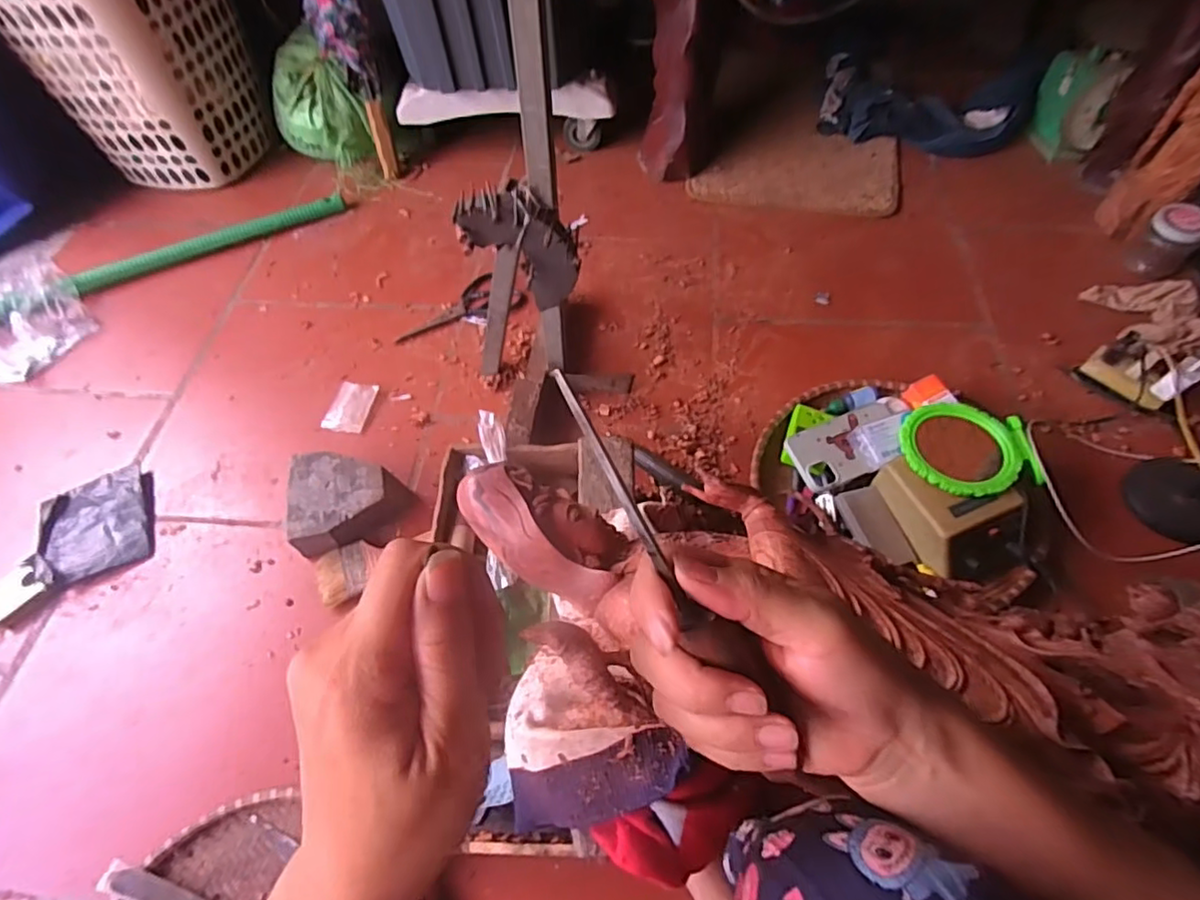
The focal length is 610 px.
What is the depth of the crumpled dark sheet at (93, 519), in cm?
81.5
